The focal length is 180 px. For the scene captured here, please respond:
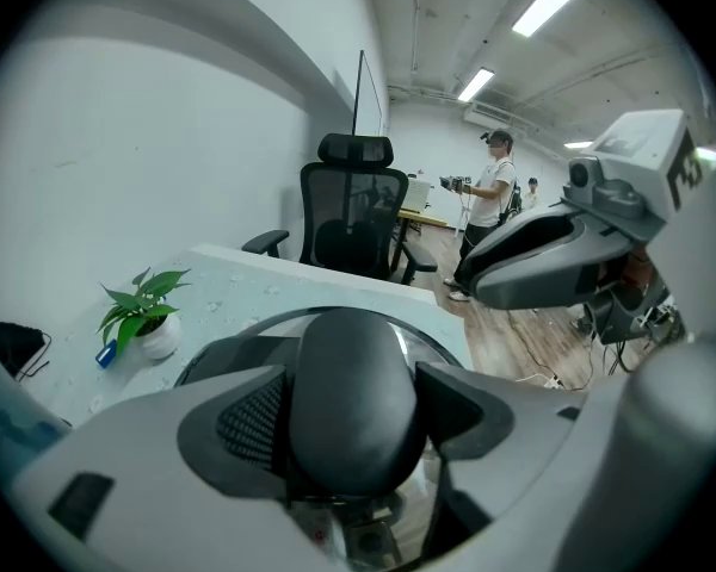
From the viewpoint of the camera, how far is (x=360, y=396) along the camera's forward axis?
0.078 meters

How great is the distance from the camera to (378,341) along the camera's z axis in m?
0.103

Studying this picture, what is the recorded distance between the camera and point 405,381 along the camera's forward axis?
0.297 feet

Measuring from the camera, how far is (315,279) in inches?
12.55

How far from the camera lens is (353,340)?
0.102 meters

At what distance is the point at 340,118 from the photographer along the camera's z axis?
1236 mm

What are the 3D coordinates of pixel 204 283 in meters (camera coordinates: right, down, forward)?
(-0.272, -0.003, 0.261)

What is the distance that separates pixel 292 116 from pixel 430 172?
406.0 cm

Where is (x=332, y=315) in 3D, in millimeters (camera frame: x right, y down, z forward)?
(-16, 19, 113)

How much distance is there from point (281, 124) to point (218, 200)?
518 millimetres

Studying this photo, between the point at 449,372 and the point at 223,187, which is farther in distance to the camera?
the point at 223,187

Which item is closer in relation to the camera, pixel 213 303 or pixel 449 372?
pixel 449 372

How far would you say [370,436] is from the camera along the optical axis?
0.066 meters

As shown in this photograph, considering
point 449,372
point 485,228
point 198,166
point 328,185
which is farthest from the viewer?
point 485,228

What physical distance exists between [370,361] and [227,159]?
753 mm

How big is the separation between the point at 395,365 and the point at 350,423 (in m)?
0.040

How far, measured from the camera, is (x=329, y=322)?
11.0 cm

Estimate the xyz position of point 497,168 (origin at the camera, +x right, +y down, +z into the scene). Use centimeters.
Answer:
(110.3, -90.9, 105.6)

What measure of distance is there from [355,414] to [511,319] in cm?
214.1

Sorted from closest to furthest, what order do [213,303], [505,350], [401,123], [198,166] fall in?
1. [213,303]
2. [198,166]
3. [505,350]
4. [401,123]

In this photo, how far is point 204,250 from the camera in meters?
0.363

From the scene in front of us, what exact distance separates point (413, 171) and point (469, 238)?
322.4cm

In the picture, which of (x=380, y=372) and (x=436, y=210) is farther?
(x=436, y=210)
